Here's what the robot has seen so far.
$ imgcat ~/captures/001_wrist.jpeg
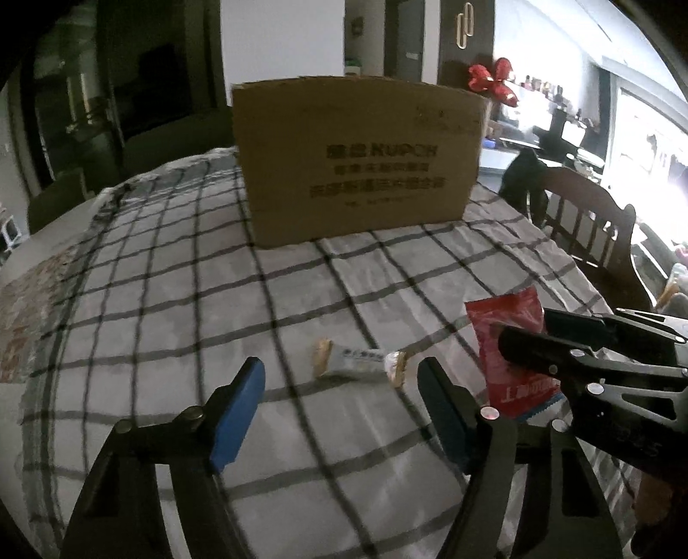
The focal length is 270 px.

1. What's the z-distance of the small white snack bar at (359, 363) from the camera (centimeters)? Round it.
15 cm
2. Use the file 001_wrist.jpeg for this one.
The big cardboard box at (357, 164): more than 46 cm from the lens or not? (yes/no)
No
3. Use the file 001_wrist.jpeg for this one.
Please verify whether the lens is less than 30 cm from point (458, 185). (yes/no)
Yes
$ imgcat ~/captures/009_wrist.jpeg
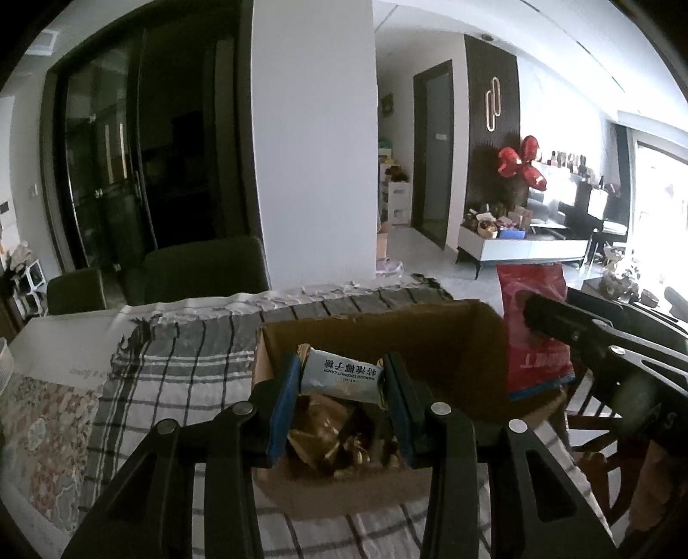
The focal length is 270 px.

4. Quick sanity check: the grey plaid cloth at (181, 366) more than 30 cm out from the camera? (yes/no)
Yes
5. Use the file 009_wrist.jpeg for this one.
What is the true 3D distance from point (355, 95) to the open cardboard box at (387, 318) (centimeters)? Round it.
122 cm
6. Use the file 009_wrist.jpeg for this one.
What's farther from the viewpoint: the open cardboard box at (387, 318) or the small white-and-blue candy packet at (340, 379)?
The open cardboard box
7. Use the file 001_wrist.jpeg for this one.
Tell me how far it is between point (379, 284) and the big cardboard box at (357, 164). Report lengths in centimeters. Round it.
10 cm
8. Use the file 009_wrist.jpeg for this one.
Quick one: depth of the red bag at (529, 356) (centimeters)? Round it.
11 cm
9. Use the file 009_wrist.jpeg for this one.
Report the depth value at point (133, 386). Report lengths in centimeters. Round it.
32 cm
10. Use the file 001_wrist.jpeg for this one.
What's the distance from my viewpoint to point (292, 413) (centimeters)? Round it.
14 cm
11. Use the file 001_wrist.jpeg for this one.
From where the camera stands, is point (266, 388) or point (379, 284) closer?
Point (266, 388)
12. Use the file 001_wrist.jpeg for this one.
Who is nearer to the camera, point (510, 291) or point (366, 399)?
Point (366, 399)
